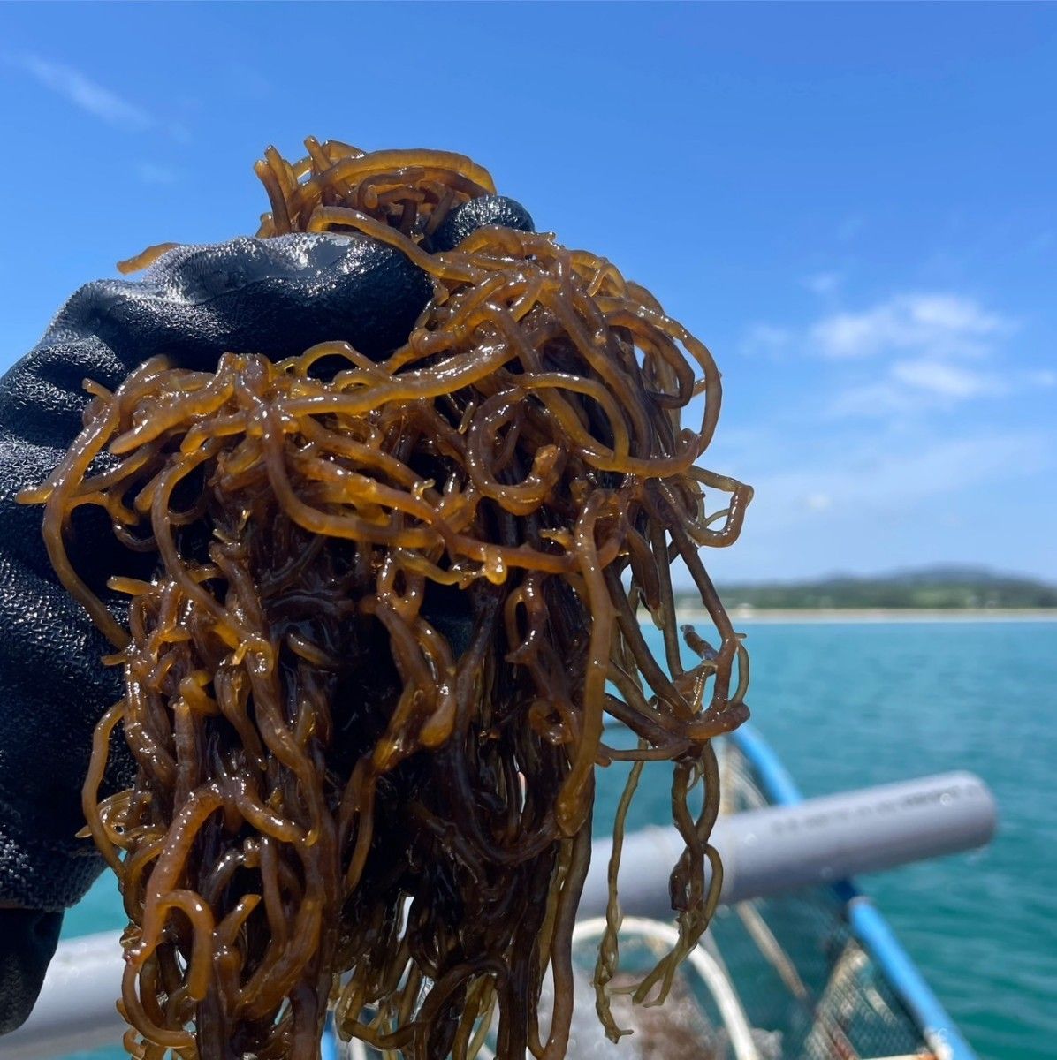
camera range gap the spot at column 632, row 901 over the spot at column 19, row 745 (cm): 36.4
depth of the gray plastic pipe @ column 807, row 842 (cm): 104.0
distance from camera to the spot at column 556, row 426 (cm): 55.3
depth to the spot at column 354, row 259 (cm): 57.4
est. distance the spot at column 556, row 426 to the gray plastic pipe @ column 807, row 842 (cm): 65.6
